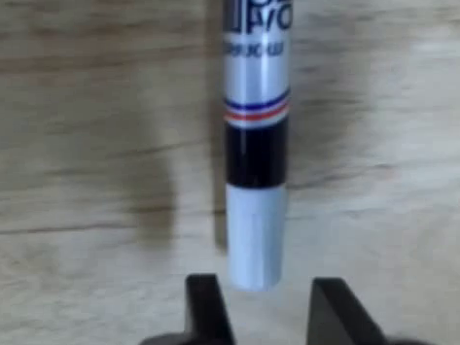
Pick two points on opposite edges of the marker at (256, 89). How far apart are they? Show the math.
Physical span: about 1.4 cm
Endpoints: (224, 89), (289, 89)
Span in pixels = 289 - 224 = 65 px
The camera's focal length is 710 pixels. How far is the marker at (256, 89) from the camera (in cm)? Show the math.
Depth = focal length * physical span / span in pixels = 710 * 1.4 / 65 = 15.3 cm
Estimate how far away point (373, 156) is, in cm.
18.8
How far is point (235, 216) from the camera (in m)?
0.171
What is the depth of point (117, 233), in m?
0.192
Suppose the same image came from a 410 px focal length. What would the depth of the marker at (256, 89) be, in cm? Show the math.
Depth = focal length * physical span / span in pixels = 410 * 1.4 / 65 = 8.8 cm
